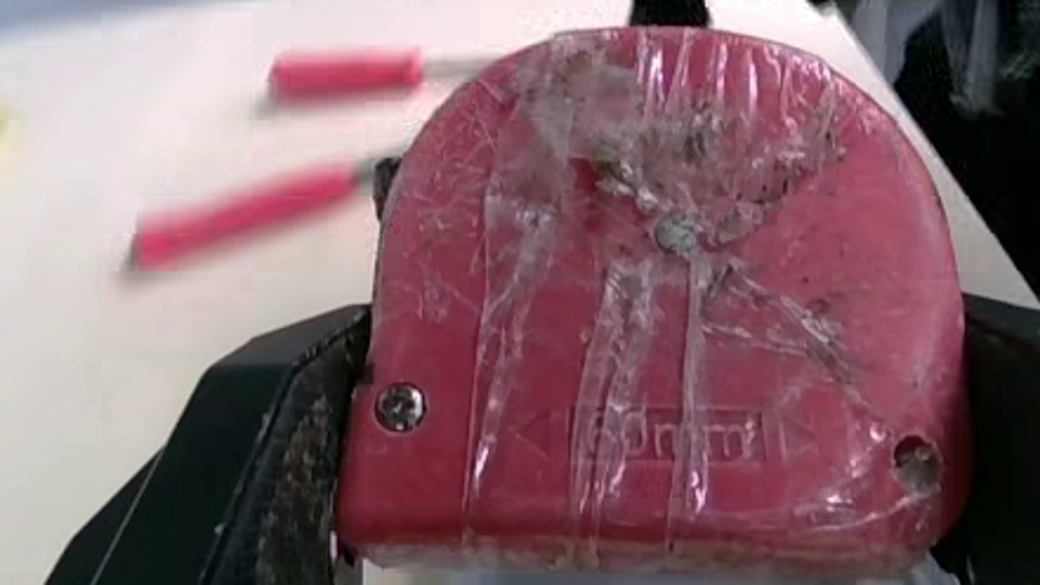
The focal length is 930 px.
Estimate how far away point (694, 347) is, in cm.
8.2
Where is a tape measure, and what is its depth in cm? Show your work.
Position in the image: (661, 296)
Edge pixels: (377, 289), (964, 306)
Apparent span = sqrt((964 - 377)**2 + (306 - 289)**2) = 587 px
Actual span ~ 5.5 cm
Distance from the camera = focal length * actual span / apparent span = 930 * 5.5 / 587 = 8.7 cm
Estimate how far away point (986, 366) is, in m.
0.082
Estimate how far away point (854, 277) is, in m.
0.086
